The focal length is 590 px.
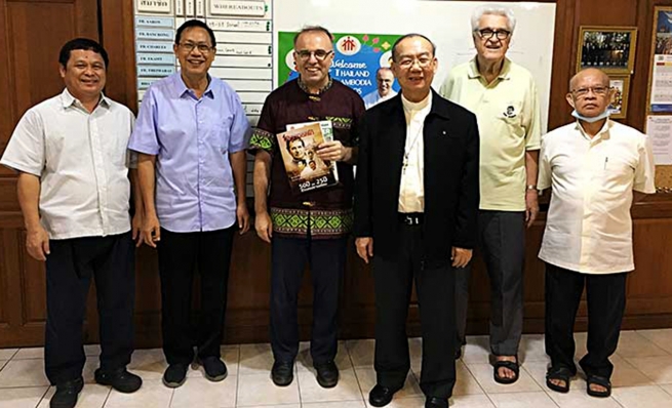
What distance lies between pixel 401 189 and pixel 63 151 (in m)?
1.41

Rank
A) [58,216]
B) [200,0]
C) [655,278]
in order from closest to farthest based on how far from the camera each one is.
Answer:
[58,216] < [200,0] < [655,278]

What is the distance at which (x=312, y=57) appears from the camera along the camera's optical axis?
2.53 metres

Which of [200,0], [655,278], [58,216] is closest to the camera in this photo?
[58,216]

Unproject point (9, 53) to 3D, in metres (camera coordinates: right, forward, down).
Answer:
(-1.58, 2.88, -0.73)

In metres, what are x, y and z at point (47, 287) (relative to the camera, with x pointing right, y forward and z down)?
(-1.25, 2.56, 0.36)

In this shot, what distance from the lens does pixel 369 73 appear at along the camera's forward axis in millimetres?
3078

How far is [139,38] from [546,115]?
2.17m

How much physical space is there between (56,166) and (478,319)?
2335mm

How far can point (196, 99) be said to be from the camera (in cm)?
265

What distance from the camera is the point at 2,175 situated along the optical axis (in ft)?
9.77

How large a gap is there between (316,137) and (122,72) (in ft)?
3.58

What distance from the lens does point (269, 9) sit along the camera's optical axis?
2959mm

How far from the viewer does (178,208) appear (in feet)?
8.70

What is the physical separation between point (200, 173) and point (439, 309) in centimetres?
120

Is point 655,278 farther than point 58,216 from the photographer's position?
Yes

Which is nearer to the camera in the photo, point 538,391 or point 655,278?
point 538,391

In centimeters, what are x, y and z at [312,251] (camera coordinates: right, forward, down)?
(-11, 275, 22)

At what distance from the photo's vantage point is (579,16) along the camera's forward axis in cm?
315

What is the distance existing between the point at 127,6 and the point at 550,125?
2282mm

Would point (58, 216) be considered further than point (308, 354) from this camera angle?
No

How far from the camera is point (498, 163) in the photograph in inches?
109

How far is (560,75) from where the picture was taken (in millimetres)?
3199
